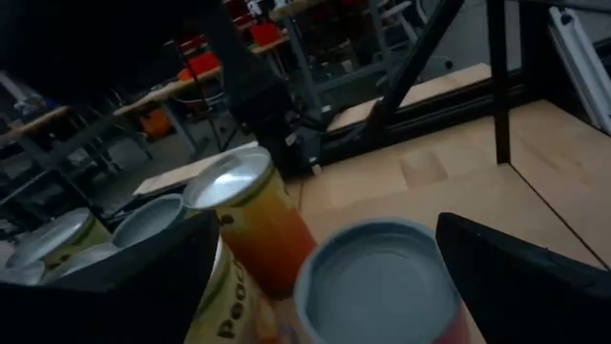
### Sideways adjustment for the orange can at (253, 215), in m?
Left: 0.044 metres.

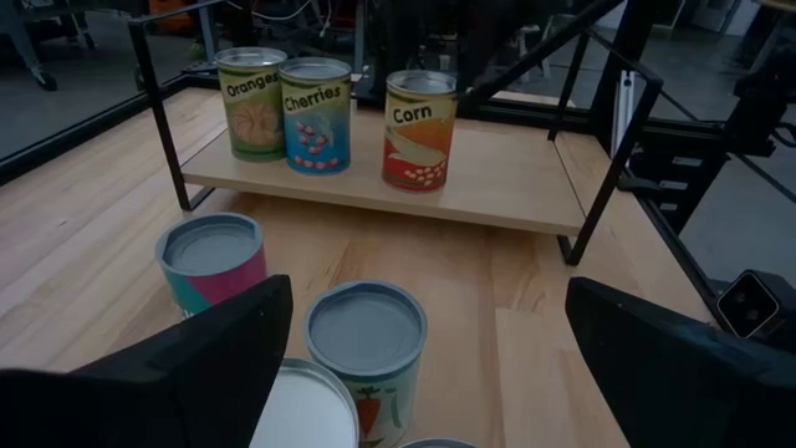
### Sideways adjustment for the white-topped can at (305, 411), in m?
Left: 0.047 metres.

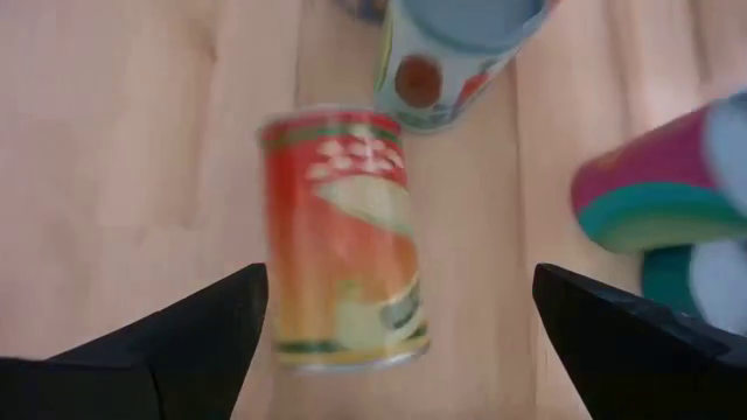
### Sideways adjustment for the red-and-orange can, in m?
Left: 0.021 metres.

